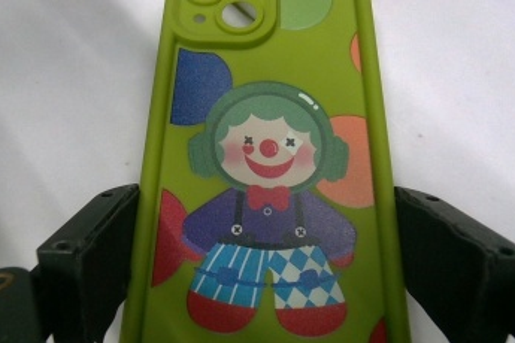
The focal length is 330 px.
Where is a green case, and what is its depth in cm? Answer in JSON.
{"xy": [267, 276], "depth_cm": 7.8}
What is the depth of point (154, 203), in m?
0.085
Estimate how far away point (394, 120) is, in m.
0.115
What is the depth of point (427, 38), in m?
0.127
